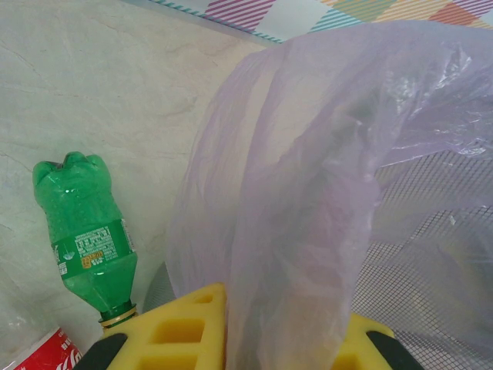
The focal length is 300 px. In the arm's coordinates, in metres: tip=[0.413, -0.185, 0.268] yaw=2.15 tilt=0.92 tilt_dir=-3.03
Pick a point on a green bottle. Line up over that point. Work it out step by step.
Green bottle: at (86, 230)
Spot straight below the gripper: (244, 300)
Error right in the picture ≈ -0.037 m
Error up in the picture ≈ 0.049 m
Picture right, in the arm's axes = (cos(yaw), sin(yaw)) = (cos(2.15), sin(2.15)) = (-0.547, 0.837)
Picture up, in the arm's axes = (-sin(yaw), cos(yaw)) = (-0.837, -0.547)
Move = error right · picture right + error up · picture up = -0.037 · (-0.547, 0.837) + 0.049 · (-0.837, -0.547) = (-0.021, -0.058) m
Goal = tip + move = (0.413, -0.185) + (-0.021, -0.058) = (0.392, -0.243) m
Distance to move = √((-0.021)² + (-0.058)²) = 0.062 m
Lined up before moving (within 0.02 m)? 0.062 ≥ 0.02, so no
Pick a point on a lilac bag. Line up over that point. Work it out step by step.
Lilac bag: at (323, 193)
Spot straight below the gripper: (244, 300)
Error right in the picture ≈ 0.002 m
Error up in the picture ≈ 0.025 m
Picture right, in the arm's axes = (cos(yaw), sin(yaw)) = (cos(2.15), sin(2.15)) = (-0.547, 0.837)
Picture up, in the arm's axes = (-sin(yaw), cos(yaw)) = (-0.837, -0.547)
Move = error right · picture right + error up · picture up = 0.002 · (-0.547, 0.837) + 0.025 · (-0.837, -0.547) = (-0.022, -0.012) m
Goal = tip + move = (0.413, -0.185) + (-0.022, -0.012) = (0.391, -0.197) m
Distance to move = √((-0.022)² + (-0.012)²) = 0.025 m
Lined up before moving (within 0.02 m)? 0.025 ≥ 0.02, so no
